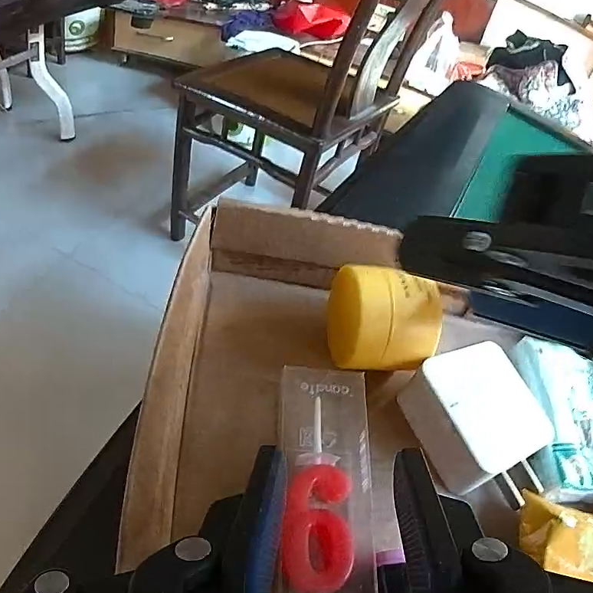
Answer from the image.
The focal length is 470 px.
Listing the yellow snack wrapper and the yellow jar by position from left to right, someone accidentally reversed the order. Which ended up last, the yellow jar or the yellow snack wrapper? the yellow jar
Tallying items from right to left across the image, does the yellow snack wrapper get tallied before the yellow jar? yes
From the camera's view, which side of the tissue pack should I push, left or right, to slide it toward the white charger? right
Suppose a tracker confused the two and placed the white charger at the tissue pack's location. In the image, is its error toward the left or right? right
